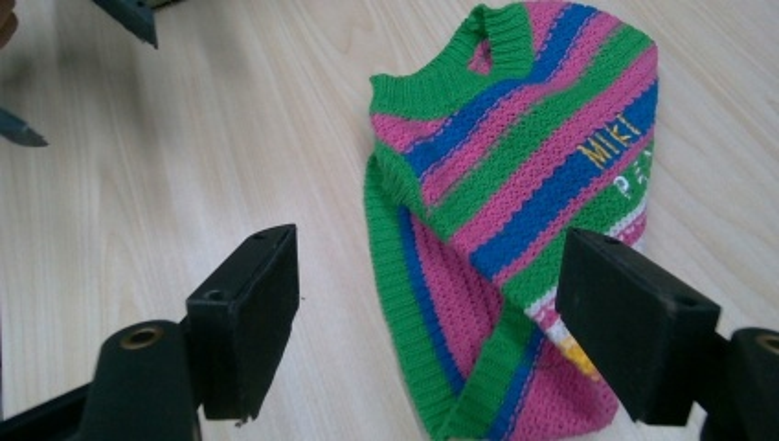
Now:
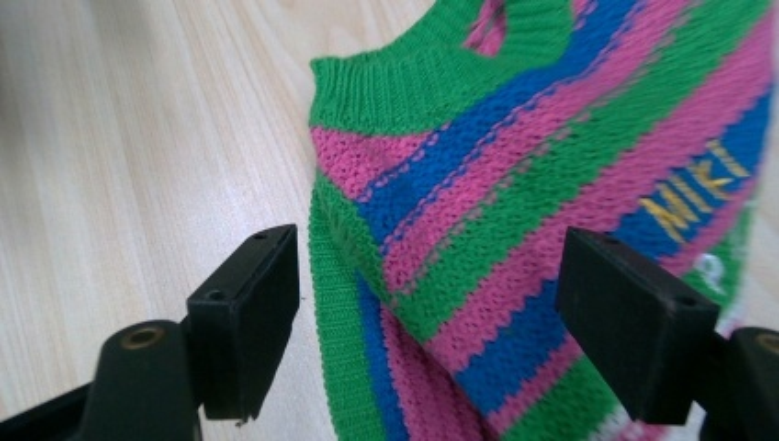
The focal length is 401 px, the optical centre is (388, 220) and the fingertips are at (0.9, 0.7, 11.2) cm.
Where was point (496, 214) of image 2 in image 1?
[490, 165]
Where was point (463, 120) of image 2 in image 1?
[467, 108]
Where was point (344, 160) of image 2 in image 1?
[395, 130]
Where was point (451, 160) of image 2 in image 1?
[460, 134]
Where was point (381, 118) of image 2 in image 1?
[415, 109]
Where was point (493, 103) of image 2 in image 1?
[485, 96]
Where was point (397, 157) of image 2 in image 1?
[426, 132]
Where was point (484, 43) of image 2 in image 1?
[478, 71]
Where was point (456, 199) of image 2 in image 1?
[464, 157]
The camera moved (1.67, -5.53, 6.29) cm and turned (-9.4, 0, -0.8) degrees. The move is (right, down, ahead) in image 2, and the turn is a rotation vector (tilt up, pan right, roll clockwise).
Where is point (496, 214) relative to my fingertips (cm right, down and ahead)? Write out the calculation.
In image 1: (490, 165)
Lens distortion: small
With the camera's turn undone = (490, 165) rotated by (9.4, 0, 0.8) degrees = (495, 97)
Shift in y = 97 - 214 = -117 px
Pixels from centre = 97 - 220 = -123 px
Depth = (focal length × move down - pixels from centre × move ahead) / shift = (401 × (-5.53) - (-123) × 6.29) / (-117) = (-2217.53 - (-773.67)) / (-117) = -1443.86 / (-117) = 12.3 cm
Right of the camera = (x - centre x) × depth / focal length = (496 - 388) × 12.3 / 401 = 3.3 cm
Down from the camera = (y - centre y) × depth / focal length = (214 - 220) × 12.3 / 401 = -0.2 cm
Offset = (right, down, depth) - fingertips = (3.3, -0.2, 12.3) - (0.9, 0.7, 11.2) = (2.4, -0.9, 1.1) cm
Between the fingers? maybe
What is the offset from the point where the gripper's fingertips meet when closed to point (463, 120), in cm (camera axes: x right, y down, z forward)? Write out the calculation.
In image 1: (467, 108)
Lens distortion: small
With the camera's turn undone = (467, 108) rotated by (9.4, 0, 0.8) degrees = (474, 34)
Shift in y = 34 - 120 = -86 px
Pixels from centre = 34 - 220 = -186 px
Depth = (focal length × move down - pixels from centre × move ahead) / shift = (401 × (-5.53) - (-186) × 6.29) / (-86) = (-2217.53 - (-1169.94)) / (-86) = -1047.59 / (-86) = 12.2 cm
Right of the camera = (x - centre x) × depth / focal length = (463 - 388) × 12.2 / 401 = 2.3 cm
Down from the camera = (y - centre y) × depth / focal length = (120 - 220) × 12.2 / 401 = -3.0 cm
Offset = (right, down, depth) - fingertips = (2.3, -3.0, 12.2) - (0.9, 0.7, 11.2) = (1.4, -3.7, 1.0) cm
Between the fingers? no
